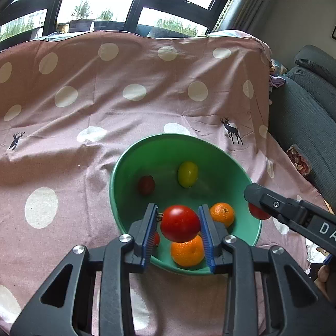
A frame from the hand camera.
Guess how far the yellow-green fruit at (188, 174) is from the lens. about 10.5 inches
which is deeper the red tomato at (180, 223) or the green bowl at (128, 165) the green bowl
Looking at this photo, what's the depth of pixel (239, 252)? about 2.4 inches
